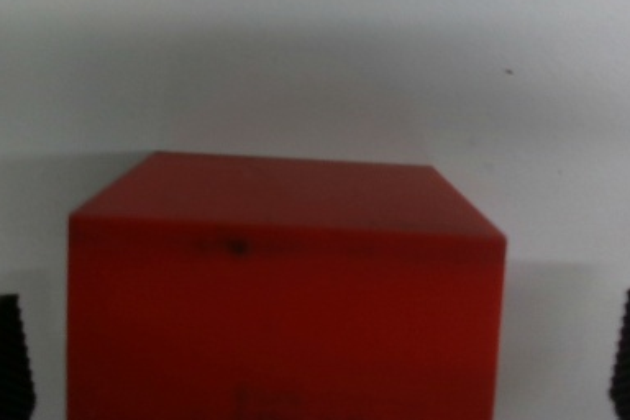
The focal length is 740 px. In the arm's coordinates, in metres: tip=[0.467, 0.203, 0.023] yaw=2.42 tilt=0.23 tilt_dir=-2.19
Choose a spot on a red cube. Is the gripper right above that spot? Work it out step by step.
Red cube: pixel (283, 292)
Where the gripper would land: (337, 345)
Error right in the picture ~ -0.007 m
Error up in the picture ~ 0.017 m
Picture right, in the arm's axes = (cos(yaw), sin(yaw)) = (cos(2.42), sin(2.42)) = (-0.751, 0.661)
Picture up, in the arm's axes = (-sin(yaw), cos(yaw)) = (-0.661, -0.751)
Move = error right * picture right + error up * picture up = -0.007 * (-0.751, 0.661) + 0.017 * (-0.661, -0.751) = (-0.006, -0.017) m
Target = tip + move = (0.467, 0.203) + (-0.006, -0.017) = (0.461, 0.186) m
Length of the move = sqrt((-0.006)**2 + (-0.017)**2) = 0.018 m
Lined up (within 0.02 m)? 0.018 < 0.02, so yes
